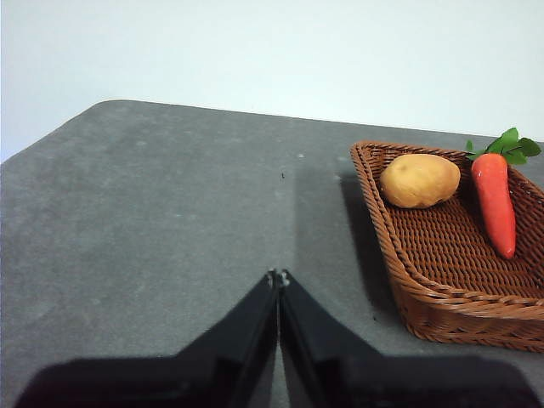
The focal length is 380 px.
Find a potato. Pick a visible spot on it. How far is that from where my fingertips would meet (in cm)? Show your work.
Where the fingertips would meet: at (281, 297), depth ≈ 12.3 cm
Potato: at (416, 180), depth ≈ 41.6 cm
Ahead = object depth − fingertip depth = 41.6 − 12.3 = 29.3 cm
Right of the fingertips ≈ 14.8 cm
Down from the fingertips ≈ -5.5 cm
Total distance = √(ahead² + right² + down²) = √(29.3² + 14.8² + (-5.5)²) = 33.3 cm
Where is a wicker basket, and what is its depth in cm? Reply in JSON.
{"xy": [457, 293], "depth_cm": 23.9}
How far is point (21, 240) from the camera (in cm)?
34.0
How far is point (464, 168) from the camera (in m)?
0.477
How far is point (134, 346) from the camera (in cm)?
25.9
